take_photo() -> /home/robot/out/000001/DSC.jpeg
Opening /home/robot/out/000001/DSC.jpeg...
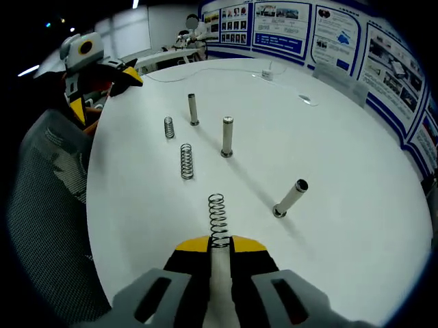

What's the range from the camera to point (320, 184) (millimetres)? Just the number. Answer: 171
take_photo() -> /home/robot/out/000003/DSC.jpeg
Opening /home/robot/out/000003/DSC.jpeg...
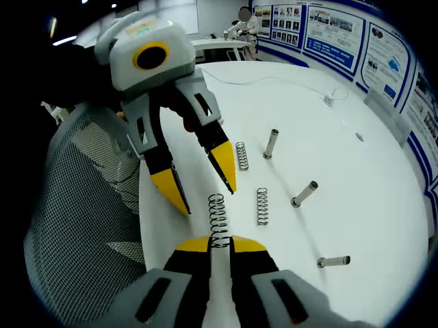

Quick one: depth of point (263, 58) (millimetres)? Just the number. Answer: 2985
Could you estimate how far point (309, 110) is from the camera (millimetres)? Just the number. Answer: 342
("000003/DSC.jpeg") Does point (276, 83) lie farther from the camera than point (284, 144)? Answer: yes
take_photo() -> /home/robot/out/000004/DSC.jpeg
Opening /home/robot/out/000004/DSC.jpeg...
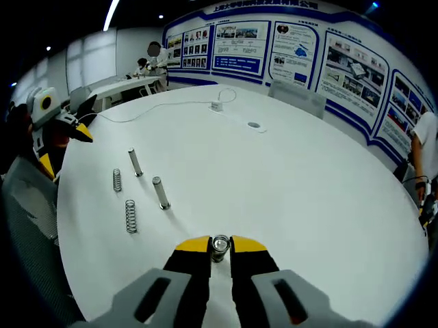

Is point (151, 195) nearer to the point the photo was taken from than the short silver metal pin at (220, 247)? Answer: no
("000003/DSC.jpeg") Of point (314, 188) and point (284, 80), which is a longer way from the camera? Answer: point (284, 80)
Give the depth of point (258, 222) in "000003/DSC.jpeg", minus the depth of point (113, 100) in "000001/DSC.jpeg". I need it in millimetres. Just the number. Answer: -206
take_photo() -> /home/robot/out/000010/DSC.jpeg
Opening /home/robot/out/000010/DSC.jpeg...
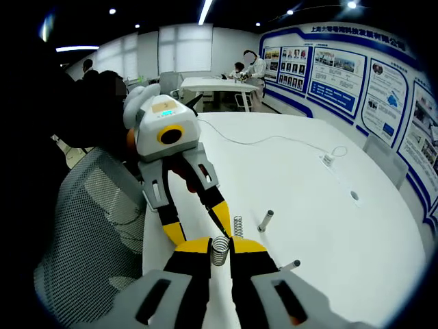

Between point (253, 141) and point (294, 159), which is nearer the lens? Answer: point (294, 159)
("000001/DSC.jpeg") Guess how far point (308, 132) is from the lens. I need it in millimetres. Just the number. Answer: 247
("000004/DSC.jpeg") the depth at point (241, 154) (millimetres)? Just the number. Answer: 318
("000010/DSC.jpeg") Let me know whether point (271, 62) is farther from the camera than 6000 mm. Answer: no
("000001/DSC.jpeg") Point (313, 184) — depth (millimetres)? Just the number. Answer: 171
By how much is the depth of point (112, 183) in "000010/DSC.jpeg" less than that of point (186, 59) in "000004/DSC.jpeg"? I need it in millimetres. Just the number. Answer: 2499
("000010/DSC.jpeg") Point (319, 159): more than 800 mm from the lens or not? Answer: no
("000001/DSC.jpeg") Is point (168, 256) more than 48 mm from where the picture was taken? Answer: yes
